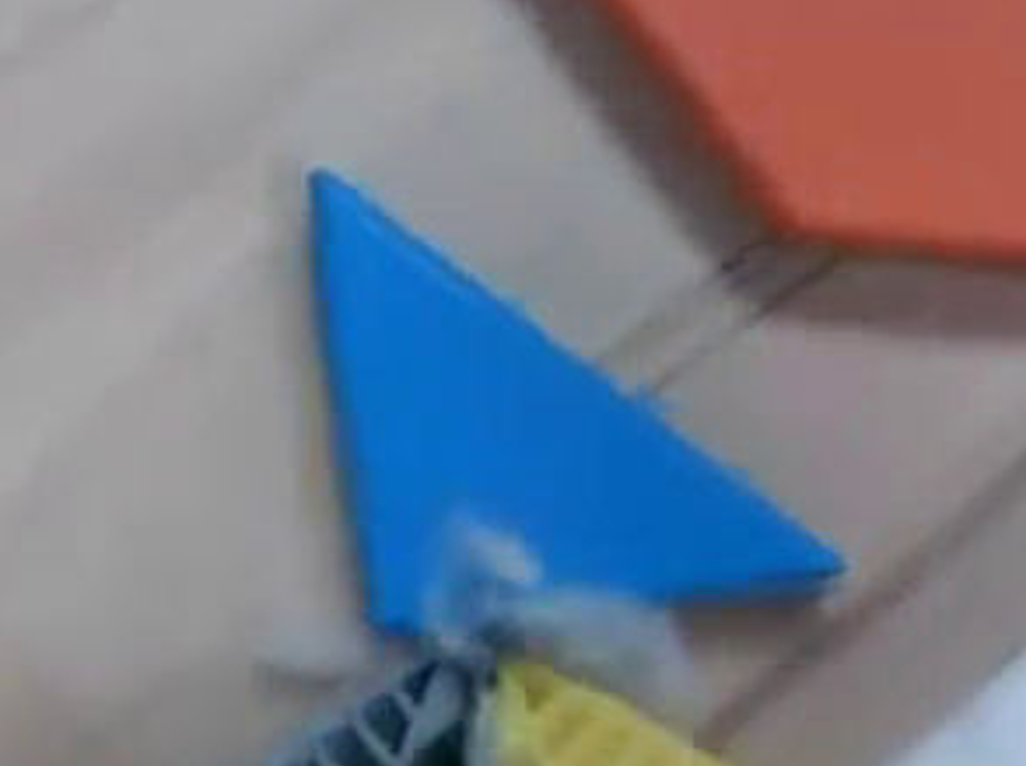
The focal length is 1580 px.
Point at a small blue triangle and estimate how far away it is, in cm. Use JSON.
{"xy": [467, 421], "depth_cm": 11.6}
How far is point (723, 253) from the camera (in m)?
0.118
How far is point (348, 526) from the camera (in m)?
0.119
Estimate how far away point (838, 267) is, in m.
0.118
